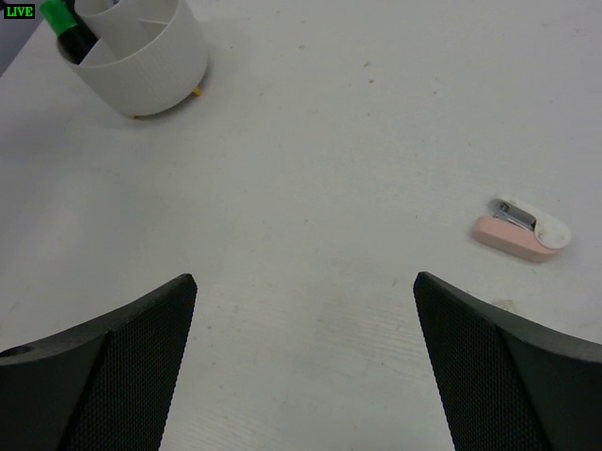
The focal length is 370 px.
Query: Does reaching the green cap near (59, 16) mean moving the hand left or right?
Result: left
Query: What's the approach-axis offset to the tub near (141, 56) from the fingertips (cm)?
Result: 29.1
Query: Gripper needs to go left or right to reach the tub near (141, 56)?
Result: left
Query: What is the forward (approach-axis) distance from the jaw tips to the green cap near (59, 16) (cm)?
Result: 34.5
